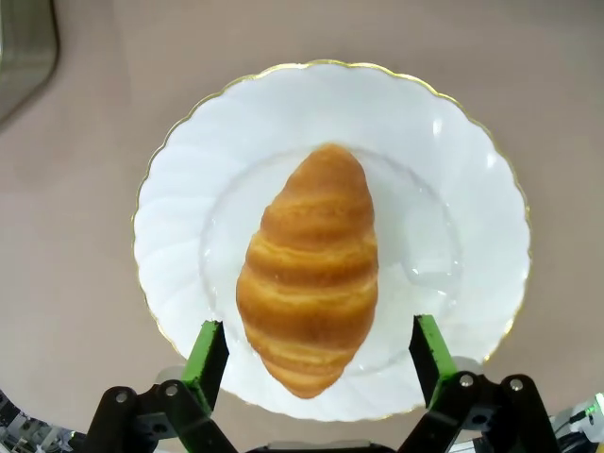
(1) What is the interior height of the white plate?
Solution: 0.9 centimeters.
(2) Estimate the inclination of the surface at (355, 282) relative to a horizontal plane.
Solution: 39 degrees.
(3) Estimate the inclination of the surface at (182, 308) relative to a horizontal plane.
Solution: 7 degrees.
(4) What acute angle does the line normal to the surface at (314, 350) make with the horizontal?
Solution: 76 degrees.
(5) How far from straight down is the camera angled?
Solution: 23 degrees.
